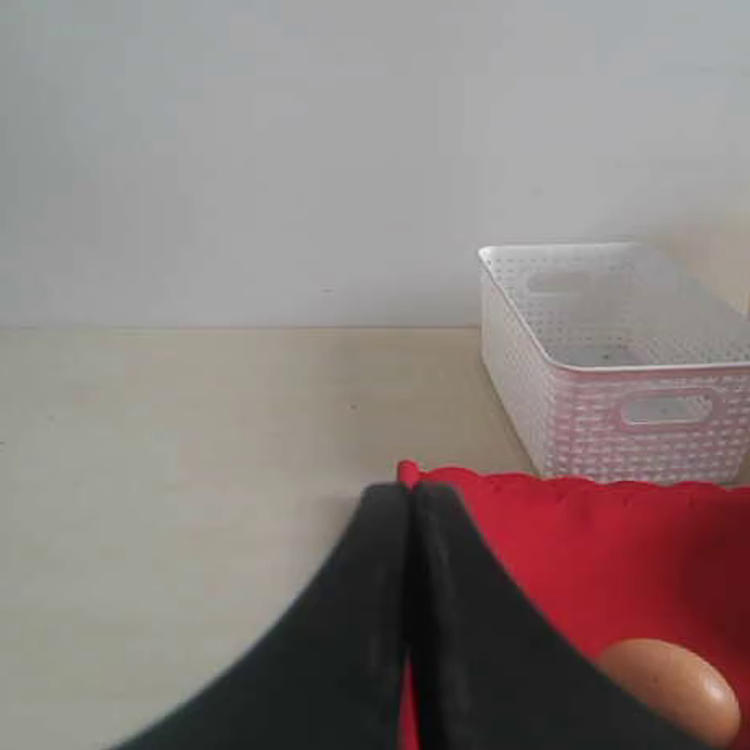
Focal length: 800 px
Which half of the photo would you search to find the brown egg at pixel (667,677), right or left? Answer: right
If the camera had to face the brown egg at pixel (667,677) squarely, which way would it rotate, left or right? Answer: right
